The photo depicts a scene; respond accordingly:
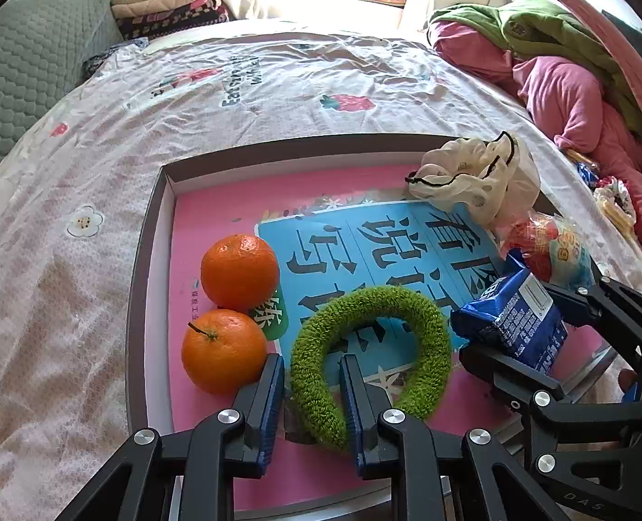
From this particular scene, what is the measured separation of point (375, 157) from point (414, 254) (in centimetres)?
9.9

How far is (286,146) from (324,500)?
22.0cm

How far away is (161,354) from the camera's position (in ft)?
0.386

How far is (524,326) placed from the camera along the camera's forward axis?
105 millimetres

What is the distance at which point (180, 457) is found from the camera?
5.8cm

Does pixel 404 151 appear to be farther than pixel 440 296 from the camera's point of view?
Yes

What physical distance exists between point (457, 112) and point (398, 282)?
35.0cm

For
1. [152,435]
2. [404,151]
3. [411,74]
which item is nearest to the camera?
[152,435]

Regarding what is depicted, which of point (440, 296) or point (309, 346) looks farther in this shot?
point (440, 296)

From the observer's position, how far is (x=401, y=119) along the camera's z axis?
0.309 metres

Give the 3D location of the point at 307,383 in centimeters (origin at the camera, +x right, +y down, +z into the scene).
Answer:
(-0.5, 4.9, 10.5)

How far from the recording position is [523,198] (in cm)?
15.6

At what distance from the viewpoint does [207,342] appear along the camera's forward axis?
10.1cm

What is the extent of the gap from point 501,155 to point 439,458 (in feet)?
0.645

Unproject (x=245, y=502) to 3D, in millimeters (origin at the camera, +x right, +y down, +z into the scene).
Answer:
(-32, 101, 83)

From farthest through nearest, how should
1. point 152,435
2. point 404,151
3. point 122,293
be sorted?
point 404,151
point 122,293
point 152,435

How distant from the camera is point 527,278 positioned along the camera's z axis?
0.390 feet

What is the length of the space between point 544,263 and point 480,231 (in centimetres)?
6.1

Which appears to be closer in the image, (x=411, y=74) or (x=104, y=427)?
(x=104, y=427)

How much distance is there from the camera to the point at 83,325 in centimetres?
12.5

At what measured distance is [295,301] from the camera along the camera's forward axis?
147 millimetres

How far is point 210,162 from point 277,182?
5.4cm

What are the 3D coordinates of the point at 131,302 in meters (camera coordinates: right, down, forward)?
(-0.088, 0.017, 0.109)
